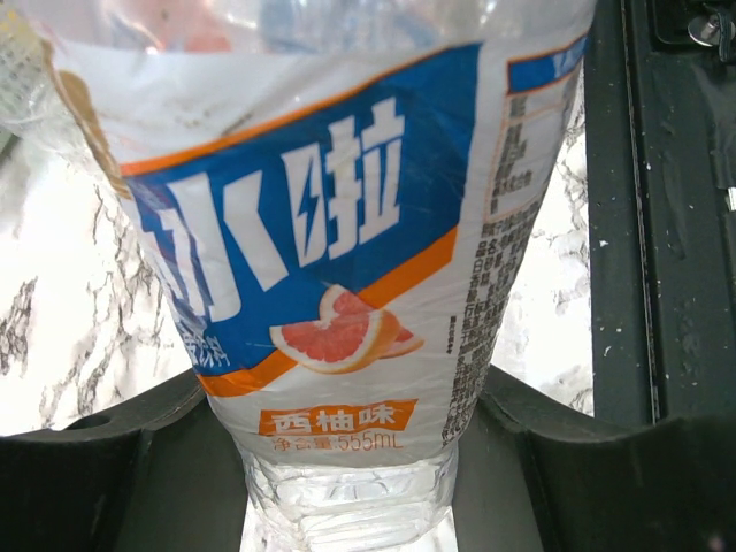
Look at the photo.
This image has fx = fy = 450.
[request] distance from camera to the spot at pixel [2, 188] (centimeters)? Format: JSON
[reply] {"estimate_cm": 34.9}
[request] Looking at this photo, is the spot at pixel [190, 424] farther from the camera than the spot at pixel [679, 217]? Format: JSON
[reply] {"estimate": false}
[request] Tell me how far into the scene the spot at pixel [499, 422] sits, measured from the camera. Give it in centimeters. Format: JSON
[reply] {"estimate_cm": 7.6}
